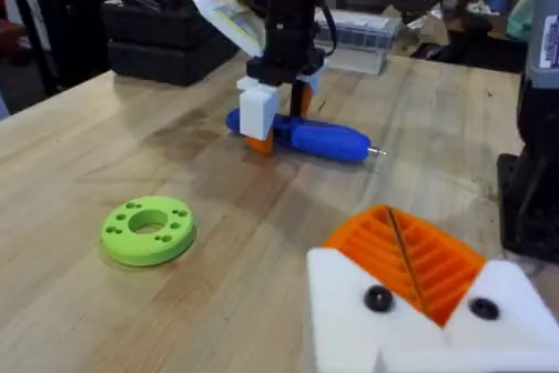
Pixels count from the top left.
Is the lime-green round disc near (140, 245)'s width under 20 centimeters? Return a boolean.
true
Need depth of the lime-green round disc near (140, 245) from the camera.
0.375 meters
